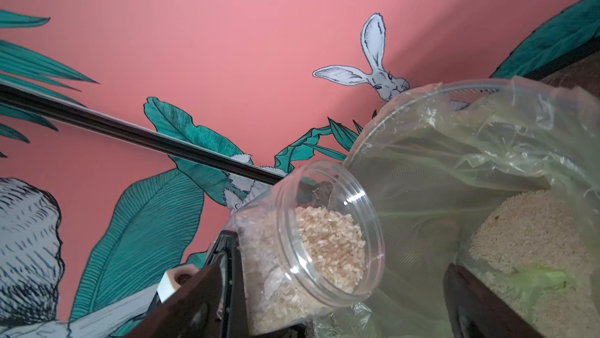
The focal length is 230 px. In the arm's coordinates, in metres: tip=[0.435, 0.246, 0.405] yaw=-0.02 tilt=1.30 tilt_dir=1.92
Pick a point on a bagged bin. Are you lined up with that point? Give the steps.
Bagged bin: at (438, 163)
Spot straight below the gripper: (580, 319)
Gap right in the image ≈ -0.029 m
Gap up in the image ≈ 0.142 m
Image right, in the arm's axes = (cos(yaw), sin(yaw)) = (cos(-0.02), sin(-0.02)) = (1.000, -0.020)
Image up, in the arm's axes = (-sin(yaw), cos(yaw)) = (0.020, 1.000)
Move = gap right · image right + gap up · image up = -0.029 · (1.000, -0.020) + 0.142 · (0.020, 1.000) = (-0.026, 0.143) m
New position = tip + move = (0.435, 0.246) + (-0.026, 0.143) = (0.409, 0.389) m
Distance to move = √((-0.026)² + 0.143²) = 0.145 m
Lined up (within 0.02 m)? 0.145 ≥ 0.02, so no
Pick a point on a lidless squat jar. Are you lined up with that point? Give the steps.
Lidless squat jar: at (290, 294)
Spot straight below the gripper: (580, 319)
Gap right in the image ≈ -0.073 m
Gap up in the image ≈ 0.003 m
Image right, in the arm's axes = (cos(yaw), sin(yaw)) = (cos(-0.02), sin(-0.02)) = (1.000, -0.020)
Image up, in the arm's axes = (-sin(yaw), cos(yaw)) = (0.020, 1.000)
Move = gap right · image right + gap up · image up = -0.073 · (1.000, -0.020) + 0.003 · (0.020, 1.000) = (-0.073, 0.004) m
New position = tip + move = (0.435, 0.246) + (-0.073, 0.004) = (0.362, 0.250) m
Distance to move = √((-0.073)² + 0.004²) = 0.073 m
Lined up (within 0.02 m)? 0.073 ≥ 0.02, so no
